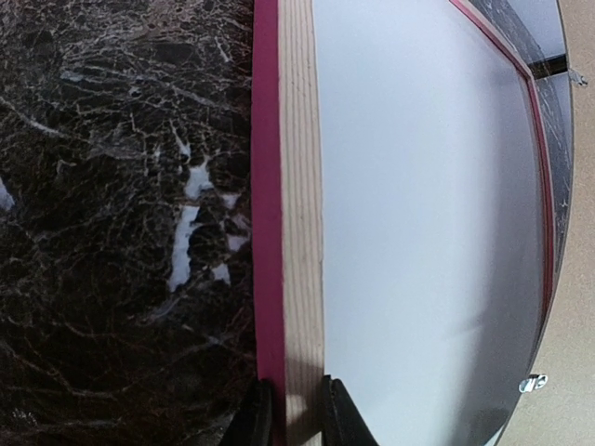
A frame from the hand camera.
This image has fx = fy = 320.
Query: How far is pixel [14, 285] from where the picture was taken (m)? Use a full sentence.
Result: Relative to the camera, pixel [14, 285] sits at a depth of 0.063 m.
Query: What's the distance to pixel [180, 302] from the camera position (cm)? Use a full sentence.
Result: The range from the camera to pixel [180, 302] is 8.9 cm.
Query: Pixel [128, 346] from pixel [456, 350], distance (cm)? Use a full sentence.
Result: Taking depth into account, pixel [128, 346] and pixel [456, 350] are 17.8 cm apart.
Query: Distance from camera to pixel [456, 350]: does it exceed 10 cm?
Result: Yes.
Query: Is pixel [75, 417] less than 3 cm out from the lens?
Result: No.
